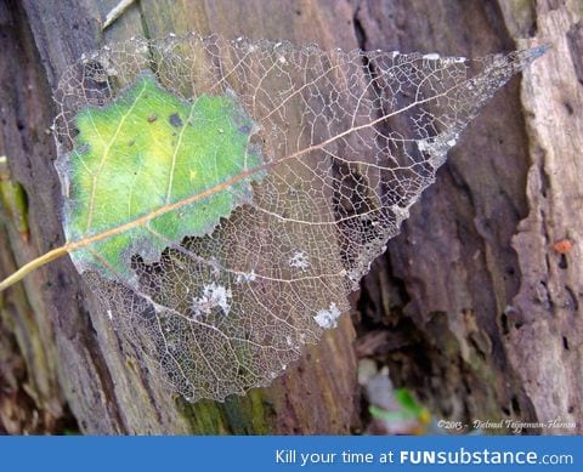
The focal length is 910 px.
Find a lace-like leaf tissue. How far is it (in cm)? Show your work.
Position in the image: (249, 187)
Edge pixels: (81, 271), (541, 49)
Size in pixels = sqrt((541 - 81)**2 + (271 - 49)**2) = 511 px
True size ~ 7.3 cm
Distance from the camera = focal length * true size / size in pixels = 910 * 7.3 / 511 = 13.0 cm
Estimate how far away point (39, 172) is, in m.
0.147
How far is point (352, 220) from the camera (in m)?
0.131
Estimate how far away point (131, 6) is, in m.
0.135
